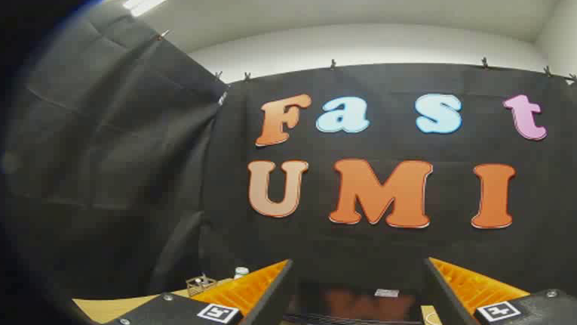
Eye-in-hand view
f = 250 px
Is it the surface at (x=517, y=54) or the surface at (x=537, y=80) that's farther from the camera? The surface at (x=517, y=54)
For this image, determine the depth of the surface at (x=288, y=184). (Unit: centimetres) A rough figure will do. About 99 cm
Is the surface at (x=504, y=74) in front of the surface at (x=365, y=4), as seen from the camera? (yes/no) Yes
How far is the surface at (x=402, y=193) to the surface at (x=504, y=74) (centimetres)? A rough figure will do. About 76 cm
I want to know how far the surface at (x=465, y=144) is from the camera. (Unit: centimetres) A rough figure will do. About 70 cm
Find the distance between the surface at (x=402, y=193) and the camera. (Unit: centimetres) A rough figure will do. About 77 cm
